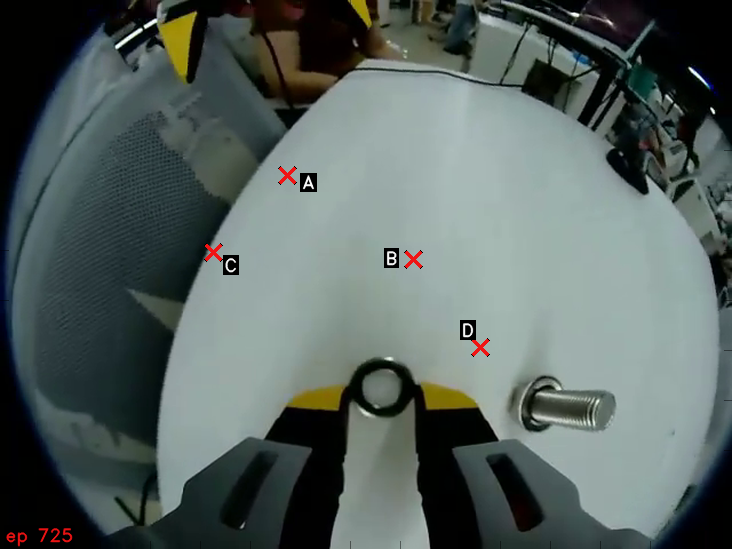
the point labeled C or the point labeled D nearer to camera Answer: the point labeled D
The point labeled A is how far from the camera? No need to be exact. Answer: 18 cm
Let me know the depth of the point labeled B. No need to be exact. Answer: 15 cm
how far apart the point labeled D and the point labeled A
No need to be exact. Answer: 19 cm
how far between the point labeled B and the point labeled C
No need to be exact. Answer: 15 cm
